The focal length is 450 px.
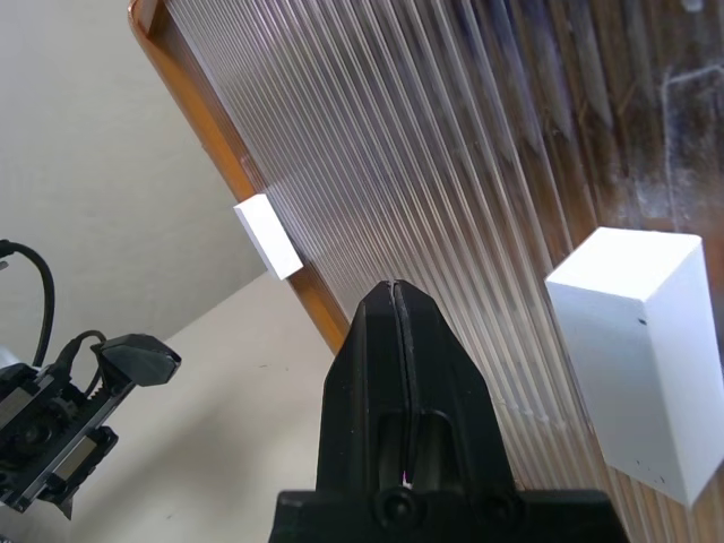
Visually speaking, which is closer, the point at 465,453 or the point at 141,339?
the point at 465,453

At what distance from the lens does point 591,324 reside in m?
0.088

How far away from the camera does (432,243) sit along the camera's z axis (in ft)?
0.497

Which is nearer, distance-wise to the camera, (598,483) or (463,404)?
(463,404)

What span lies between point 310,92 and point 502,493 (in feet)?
0.455

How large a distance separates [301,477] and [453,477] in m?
0.330

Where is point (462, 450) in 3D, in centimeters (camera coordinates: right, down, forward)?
(1.6, 2.7, 6.5)

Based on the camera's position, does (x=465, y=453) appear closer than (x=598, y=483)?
Yes

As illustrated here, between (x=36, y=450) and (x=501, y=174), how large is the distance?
236 millimetres

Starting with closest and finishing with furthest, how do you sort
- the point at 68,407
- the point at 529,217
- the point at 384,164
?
the point at 529,217, the point at 384,164, the point at 68,407

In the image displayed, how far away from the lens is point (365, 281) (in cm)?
20.7

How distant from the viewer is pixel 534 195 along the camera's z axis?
10.3cm

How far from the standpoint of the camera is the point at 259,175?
10.80 inches

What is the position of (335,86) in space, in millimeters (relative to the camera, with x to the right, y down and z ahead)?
(-6, -59, 143)

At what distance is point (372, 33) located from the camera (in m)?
0.117

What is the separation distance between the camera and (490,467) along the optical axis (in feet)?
0.208

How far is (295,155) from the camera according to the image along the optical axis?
0.656 ft

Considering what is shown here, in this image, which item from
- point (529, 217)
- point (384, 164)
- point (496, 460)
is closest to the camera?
point (496, 460)

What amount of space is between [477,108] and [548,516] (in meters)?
0.082

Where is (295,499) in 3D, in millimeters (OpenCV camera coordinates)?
(-8, 32, 61)

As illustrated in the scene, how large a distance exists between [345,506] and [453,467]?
0.67 inches

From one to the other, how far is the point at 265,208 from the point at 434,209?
0.585ft

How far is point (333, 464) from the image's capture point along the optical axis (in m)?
0.065
